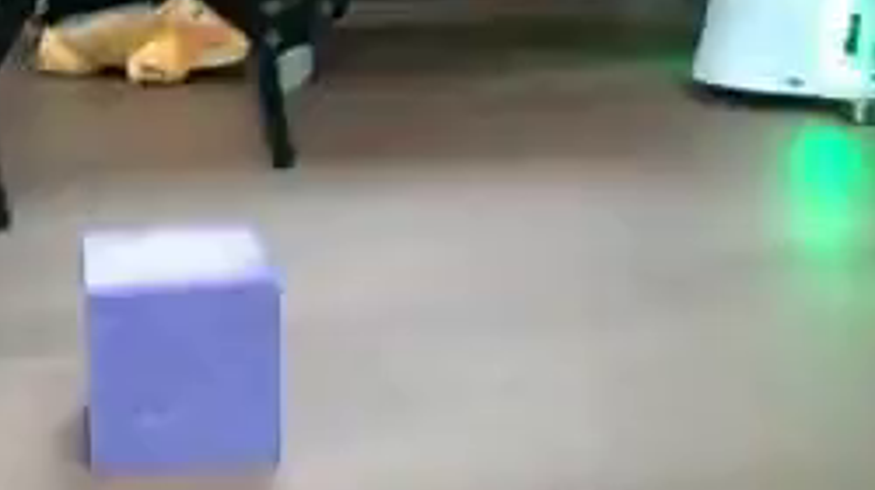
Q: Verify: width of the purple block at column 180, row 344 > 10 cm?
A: no
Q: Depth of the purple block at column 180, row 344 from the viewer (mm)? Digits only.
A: 415
